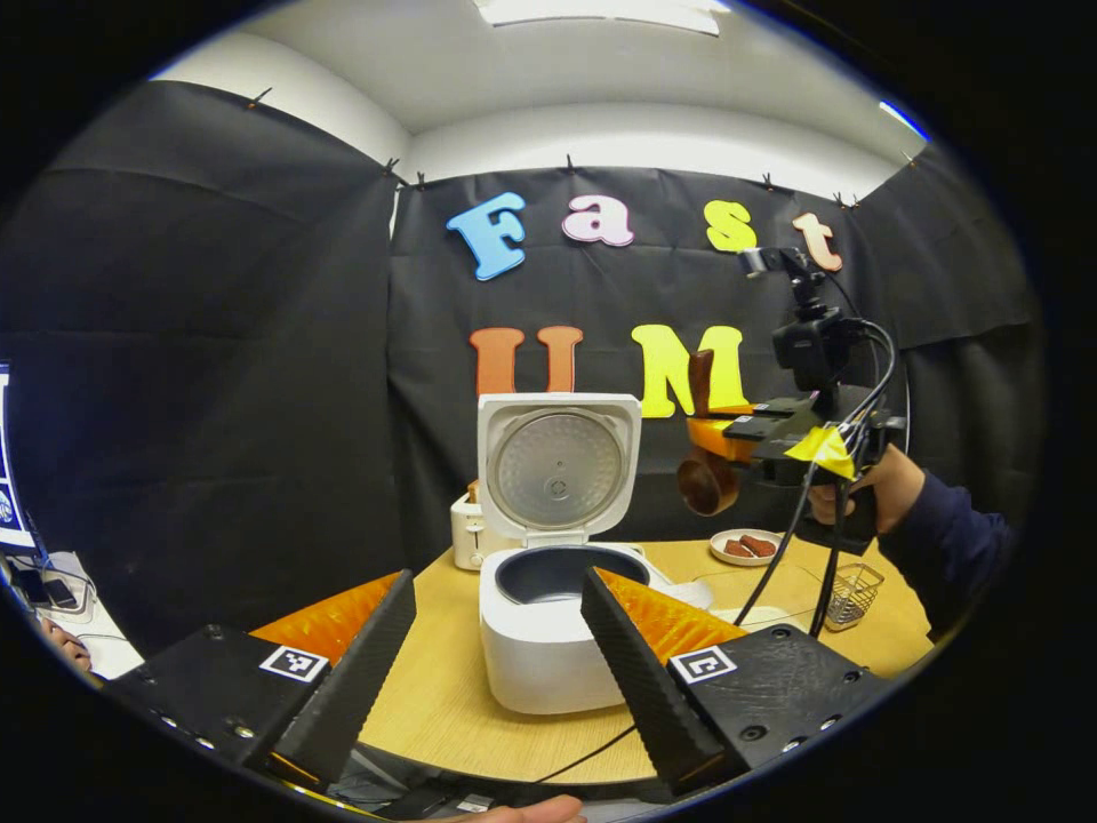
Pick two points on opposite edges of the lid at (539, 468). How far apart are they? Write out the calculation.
True size ~ 21.6 cm
Edges: (479, 468), (634, 468)
Size in the image = 634 - 479 = 155 px
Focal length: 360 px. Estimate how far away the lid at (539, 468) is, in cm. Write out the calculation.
Distance = focal length * true size / size in the image = 360 * 21.6 / 155 = 50.2 cm
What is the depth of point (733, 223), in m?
0.872
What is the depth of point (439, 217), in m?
1.063
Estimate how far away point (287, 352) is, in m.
0.723
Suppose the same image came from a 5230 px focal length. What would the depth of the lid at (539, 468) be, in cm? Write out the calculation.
Distance = focal length * true size / size in the image = 5230 * 21.6 / 155 = 728.8 cm
